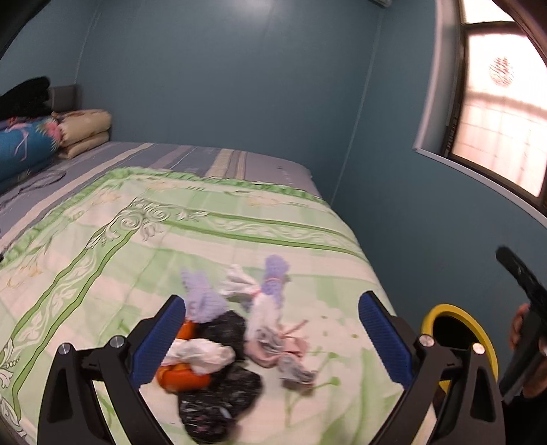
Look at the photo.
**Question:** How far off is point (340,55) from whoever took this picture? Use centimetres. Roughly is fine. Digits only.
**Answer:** 125

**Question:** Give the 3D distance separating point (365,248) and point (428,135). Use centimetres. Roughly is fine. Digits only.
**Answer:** 73

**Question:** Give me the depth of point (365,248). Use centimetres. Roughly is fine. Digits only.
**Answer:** 117

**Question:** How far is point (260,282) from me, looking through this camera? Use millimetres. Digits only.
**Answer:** 397

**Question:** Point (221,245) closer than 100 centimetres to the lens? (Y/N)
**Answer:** Y

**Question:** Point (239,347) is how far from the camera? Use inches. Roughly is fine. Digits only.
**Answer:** 9

